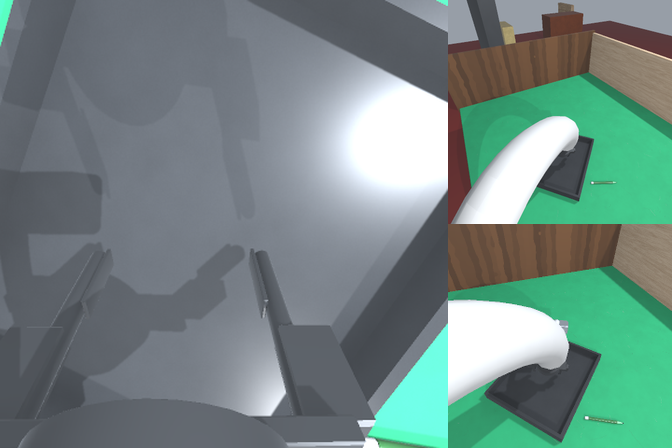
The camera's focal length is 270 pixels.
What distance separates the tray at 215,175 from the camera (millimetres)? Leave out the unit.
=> 145
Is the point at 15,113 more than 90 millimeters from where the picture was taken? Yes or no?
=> yes
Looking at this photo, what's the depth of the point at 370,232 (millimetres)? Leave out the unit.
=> 149
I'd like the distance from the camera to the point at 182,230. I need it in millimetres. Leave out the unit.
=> 152
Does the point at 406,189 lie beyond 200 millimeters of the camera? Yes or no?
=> no
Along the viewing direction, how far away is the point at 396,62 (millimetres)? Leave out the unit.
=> 133
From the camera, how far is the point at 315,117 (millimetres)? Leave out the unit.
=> 139
